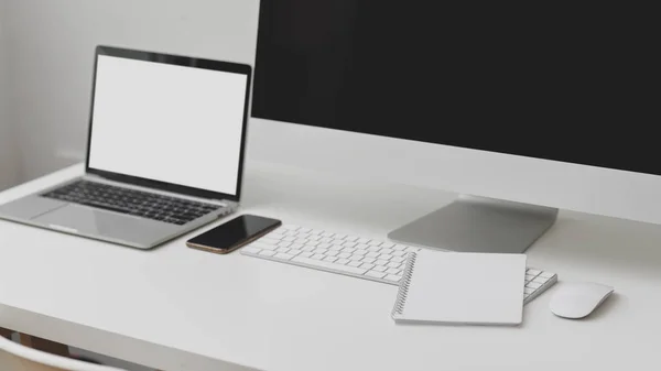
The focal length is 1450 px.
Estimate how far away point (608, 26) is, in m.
1.25
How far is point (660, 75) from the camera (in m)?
1.25
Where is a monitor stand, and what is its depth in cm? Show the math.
Location: (478, 227)
Edges: (388, 236), (555, 218)
Apparent size = √((555 − 388)² + (236 − 218)²) = 168 px
True size ≈ 16.2 cm
Distance from the camera = focal length × true size ÷ apparent size = 1450 × 16.2 ÷ 168 = 139.8 cm
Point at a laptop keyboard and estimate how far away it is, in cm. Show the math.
Location: (132, 203)
Edges: (44, 194), (216, 209)
Apparent size = √((216 − 44)² + (209 − 194)²) = 173 px
True size ≈ 17.4 cm
Distance from the camera = focal length × true size ÷ apparent size = 1450 × 17.4 ÷ 173 = 145.8 cm
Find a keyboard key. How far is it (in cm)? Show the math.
Location: (329, 265)
Edges: (292, 259), (365, 271)
Apparent size = √((365 − 292)² + (271 − 259)²) = 74 px
True size ≈ 6.6 cm
Distance from the camera = focal length × true size ÷ apparent size = 1450 × 6.6 ÷ 74 = 129.3 cm
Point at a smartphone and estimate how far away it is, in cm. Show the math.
Location: (234, 233)
Edges: (188, 247), (280, 220)
Apparent size = √((280 − 188)² + (247 − 220)²) = 96 px
True size ≈ 9.0 cm
Distance from the camera = focal length × true size ÷ apparent size = 1450 × 9.0 ÷ 96 = 135.9 cm
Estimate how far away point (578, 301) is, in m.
1.22
